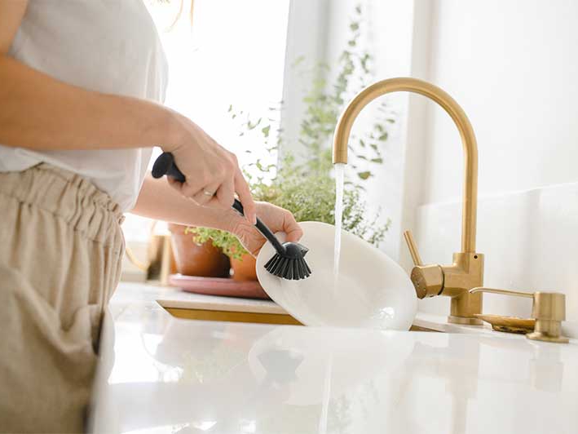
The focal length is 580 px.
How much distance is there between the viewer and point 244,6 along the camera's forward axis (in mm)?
1850

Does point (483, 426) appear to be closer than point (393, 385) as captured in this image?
Yes

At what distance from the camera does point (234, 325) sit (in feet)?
2.09

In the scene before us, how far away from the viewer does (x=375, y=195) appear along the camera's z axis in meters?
1.45

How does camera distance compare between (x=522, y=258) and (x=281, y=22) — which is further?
(x=281, y=22)

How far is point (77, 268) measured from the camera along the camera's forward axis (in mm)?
434

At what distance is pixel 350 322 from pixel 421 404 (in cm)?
52

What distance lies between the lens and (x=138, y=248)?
6.12 ft

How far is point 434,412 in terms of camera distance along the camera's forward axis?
335mm

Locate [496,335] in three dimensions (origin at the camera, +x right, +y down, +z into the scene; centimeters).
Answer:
(28, 16, 79)

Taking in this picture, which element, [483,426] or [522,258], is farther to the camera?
[522,258]

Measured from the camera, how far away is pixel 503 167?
103 centimetres

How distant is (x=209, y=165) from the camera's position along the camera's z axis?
49 centimetres

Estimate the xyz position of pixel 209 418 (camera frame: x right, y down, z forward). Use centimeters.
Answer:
(-4, 10, 30)

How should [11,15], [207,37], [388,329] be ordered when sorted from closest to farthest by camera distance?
[11,15] < [388,329] < [207,37]

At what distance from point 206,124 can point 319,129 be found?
0.35 meters

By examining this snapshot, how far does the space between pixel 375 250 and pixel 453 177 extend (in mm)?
333

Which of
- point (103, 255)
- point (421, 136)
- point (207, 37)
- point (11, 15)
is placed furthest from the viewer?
point (207, 37)

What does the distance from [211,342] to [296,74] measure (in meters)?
1.49

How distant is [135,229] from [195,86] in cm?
51

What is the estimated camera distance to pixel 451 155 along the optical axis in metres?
1.20

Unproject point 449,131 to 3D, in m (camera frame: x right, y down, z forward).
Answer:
(0.34, -0.18, 1.22)

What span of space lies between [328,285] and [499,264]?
1.01ft
